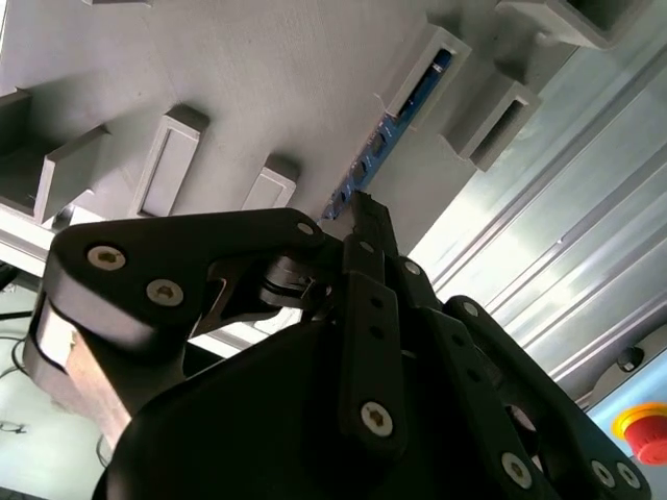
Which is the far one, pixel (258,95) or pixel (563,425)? pixel (258,95)
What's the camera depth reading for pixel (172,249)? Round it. 9cm
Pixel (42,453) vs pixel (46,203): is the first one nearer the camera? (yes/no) no
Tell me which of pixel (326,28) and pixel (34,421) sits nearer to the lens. pixel (326,28)
